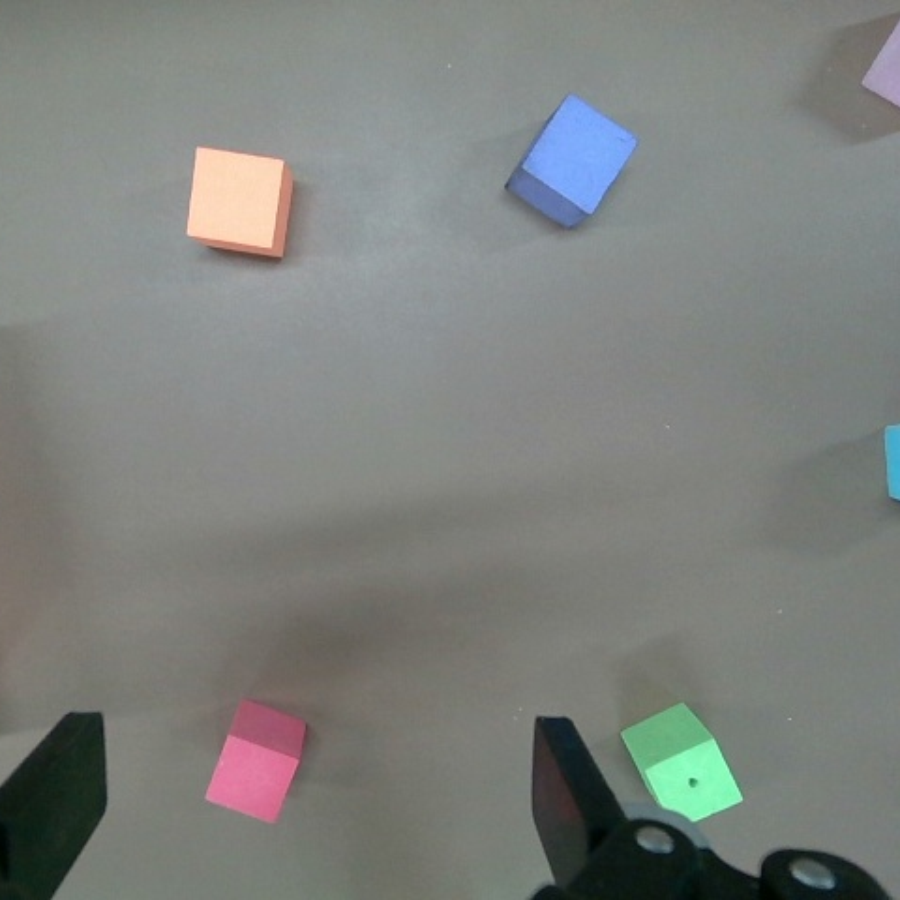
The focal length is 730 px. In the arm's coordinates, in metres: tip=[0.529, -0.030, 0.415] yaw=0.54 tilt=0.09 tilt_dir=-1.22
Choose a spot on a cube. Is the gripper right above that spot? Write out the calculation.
Cube: pixel (263, 749)
Where the gripper would land: (363, 443)
Offset right in the picture ≈ -0.081 m
Offset up in the picture ≈ -0.229 m
Picture right, in the arm's axes = (cos(yaw), sin(yaw)) = (cos(0.54), sin(0.54)) = (0.858, 0.514)
Picture up, in the arm's axes = (-sin(yaw), cos(yaw)) = (-0.514, 0.858)
Move = offset right × picture right + offset up × picture up = -0.081 × (0.858, 0.514) + (-0.229) × (-0.514, 0.858) = (0.048, -0.238) m
Goal = tip + move = (0.529, -0.030) + (0.048, -0.238) = (0.577, -0.268) m
Length of the move = √(0.048² + (-0.238)²) = 0.243 m
Lined up (within 0.02 m)? 0.243 ≥ 0.02, so no
